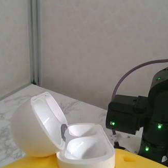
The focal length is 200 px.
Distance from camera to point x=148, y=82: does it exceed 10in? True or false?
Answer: true
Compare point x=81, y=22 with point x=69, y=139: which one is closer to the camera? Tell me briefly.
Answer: Closer: point x=69, y=139
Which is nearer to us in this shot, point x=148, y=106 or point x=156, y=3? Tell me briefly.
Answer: Point x=148, y=106 is closer to the camera.
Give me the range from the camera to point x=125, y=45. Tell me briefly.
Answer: Roughly 27.4in from the viewpoint.
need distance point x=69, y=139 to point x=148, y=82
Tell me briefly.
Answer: Straight line: 26.2in.
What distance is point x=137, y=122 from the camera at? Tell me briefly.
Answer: Point x=137, y=122 sits about 14.4in away.
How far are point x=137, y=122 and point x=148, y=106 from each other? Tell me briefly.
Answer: ~1.5in
